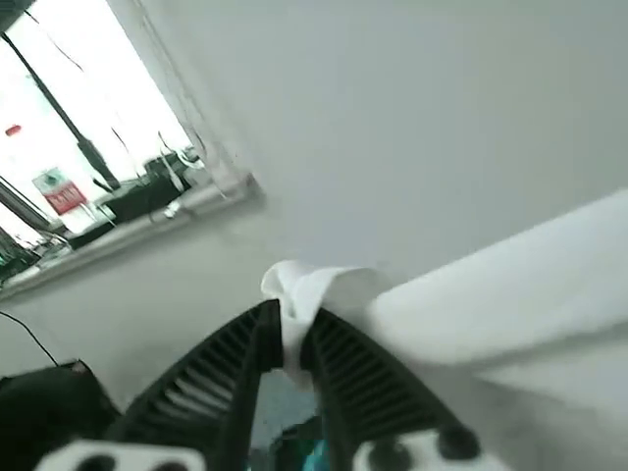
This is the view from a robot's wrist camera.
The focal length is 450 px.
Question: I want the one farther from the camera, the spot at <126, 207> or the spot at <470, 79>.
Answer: The spot at <126, 207> is more distant.

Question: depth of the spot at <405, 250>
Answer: The spot at <405, 250> sits about 58.8 cm away.

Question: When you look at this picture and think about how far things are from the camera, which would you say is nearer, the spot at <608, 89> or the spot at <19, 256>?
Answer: Looks like the spot at <608, 89>.

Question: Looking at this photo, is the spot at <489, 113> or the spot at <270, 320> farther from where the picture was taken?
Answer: It would be the spot at <489, 113>.

